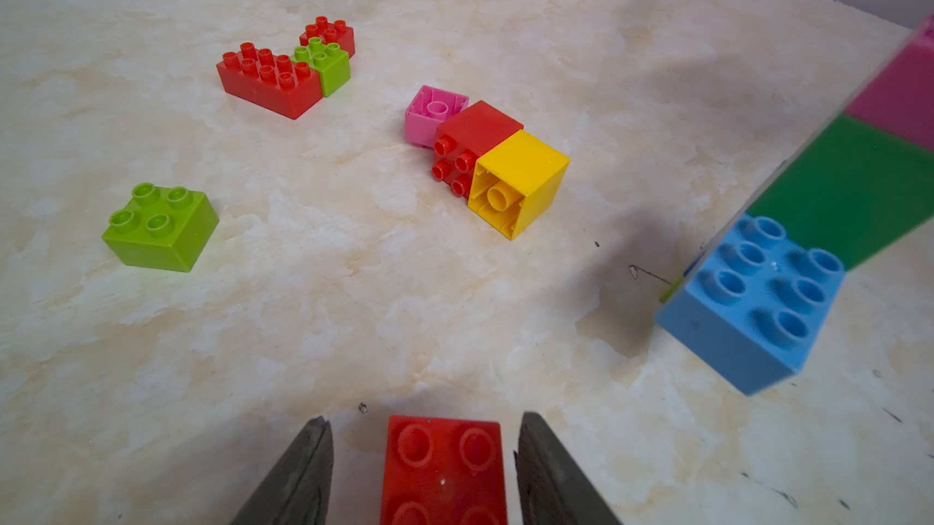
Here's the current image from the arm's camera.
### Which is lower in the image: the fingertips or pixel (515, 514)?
pixel (515, 514)

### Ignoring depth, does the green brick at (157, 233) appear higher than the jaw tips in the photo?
yes

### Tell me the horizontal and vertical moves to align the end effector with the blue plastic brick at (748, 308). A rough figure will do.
4 in to the right and 1 in up

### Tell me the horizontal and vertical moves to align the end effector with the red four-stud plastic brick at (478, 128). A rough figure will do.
1 in to the right and 2 in up

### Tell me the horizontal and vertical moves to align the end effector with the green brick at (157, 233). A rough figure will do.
4 in to the left and 1 in up

